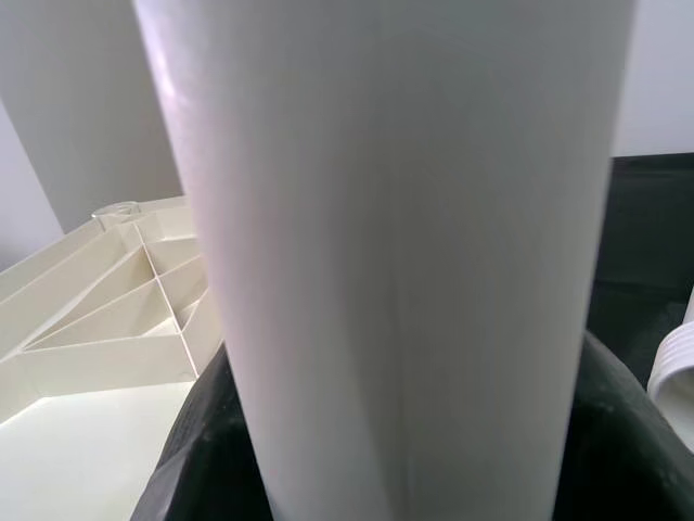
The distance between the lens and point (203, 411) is 60 mm.
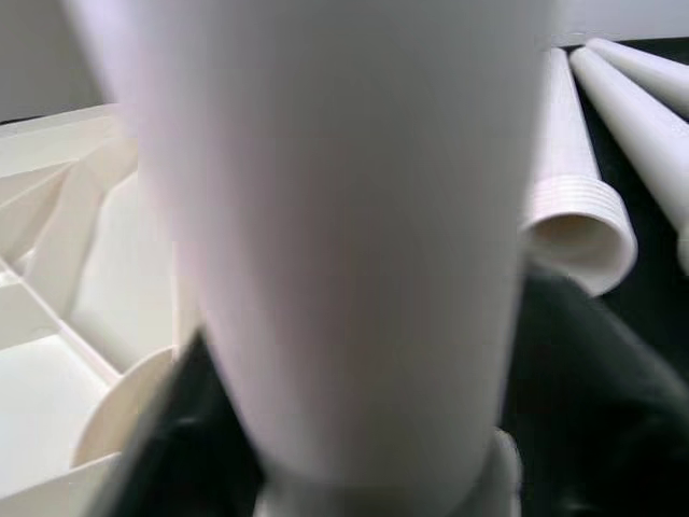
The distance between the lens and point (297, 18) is 41 mm.
